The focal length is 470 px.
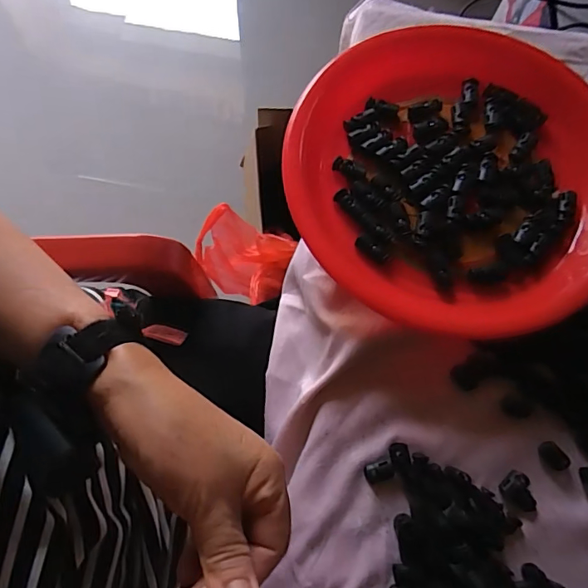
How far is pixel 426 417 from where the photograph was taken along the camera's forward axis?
1.129 ft

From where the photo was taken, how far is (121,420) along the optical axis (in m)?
0.23

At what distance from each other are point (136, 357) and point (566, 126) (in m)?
0.37

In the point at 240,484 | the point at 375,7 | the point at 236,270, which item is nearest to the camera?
the point at 240,484

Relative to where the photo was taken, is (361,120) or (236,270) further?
(236,270)

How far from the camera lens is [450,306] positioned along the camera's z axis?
34.0 cm

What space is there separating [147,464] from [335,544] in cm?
16.4

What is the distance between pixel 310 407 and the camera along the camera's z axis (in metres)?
0.34

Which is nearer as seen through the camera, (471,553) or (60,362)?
(60,362)

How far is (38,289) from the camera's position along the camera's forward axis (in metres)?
0.27

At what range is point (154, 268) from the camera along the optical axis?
382mm

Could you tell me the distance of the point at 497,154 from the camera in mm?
376

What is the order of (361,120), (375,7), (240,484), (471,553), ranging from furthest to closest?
1. (375,7)
2. (361,120)
3. (471,553)
4. (240,484)

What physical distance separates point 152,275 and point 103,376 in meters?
0.16

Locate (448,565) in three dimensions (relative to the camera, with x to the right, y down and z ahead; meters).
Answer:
(0.104, 0.184, 0.307)

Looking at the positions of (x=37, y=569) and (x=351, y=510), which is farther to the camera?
(x=351, y=510)

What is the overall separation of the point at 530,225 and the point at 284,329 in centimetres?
21.3

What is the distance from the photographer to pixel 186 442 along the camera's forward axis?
0.23 metres

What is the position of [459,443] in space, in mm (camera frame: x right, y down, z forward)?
(122, 110, 339)

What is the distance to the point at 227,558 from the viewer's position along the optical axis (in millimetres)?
223

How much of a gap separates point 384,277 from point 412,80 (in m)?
0.18

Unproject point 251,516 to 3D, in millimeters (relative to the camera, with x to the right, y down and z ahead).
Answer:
(-23, 119, 242)

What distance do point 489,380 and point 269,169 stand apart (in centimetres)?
52.2
